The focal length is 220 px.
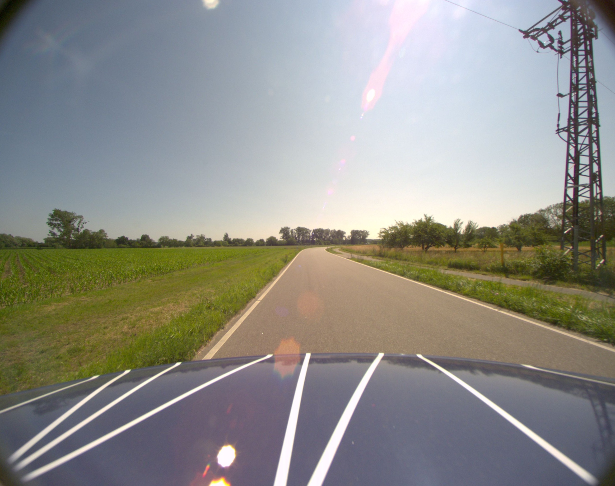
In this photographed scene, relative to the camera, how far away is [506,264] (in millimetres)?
12328

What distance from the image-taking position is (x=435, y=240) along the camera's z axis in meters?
30.3

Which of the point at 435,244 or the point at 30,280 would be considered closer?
the point at 30,280

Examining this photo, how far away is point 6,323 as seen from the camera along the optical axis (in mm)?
6490

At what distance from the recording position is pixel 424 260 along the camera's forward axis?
1940 cm

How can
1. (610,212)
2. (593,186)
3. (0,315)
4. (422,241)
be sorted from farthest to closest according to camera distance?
(610,212), (422,241), (593,186), (0,315)

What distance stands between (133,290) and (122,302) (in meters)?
2.67

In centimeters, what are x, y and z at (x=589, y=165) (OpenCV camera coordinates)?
(1235, -350, 949)

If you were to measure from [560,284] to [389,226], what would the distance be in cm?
2663

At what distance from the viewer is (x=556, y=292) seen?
28.4ft

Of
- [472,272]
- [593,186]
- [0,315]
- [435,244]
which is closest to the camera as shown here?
[0,315]

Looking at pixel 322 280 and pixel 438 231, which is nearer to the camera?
pixel 322 280

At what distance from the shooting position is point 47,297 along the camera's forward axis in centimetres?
926

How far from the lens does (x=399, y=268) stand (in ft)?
40.5

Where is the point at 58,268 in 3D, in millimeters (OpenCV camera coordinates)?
(-23159, 2140, 19953)

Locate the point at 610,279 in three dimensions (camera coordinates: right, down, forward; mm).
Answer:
(11745, 1313, 8395)

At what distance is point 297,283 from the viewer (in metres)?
9.38

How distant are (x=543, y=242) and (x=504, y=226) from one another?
472cm

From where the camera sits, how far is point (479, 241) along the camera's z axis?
107 ft

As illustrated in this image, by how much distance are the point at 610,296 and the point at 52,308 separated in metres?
20.4

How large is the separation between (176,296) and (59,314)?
3579 millimetres

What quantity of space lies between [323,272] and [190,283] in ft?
26.9

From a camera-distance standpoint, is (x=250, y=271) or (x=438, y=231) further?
(x=438, y=231)
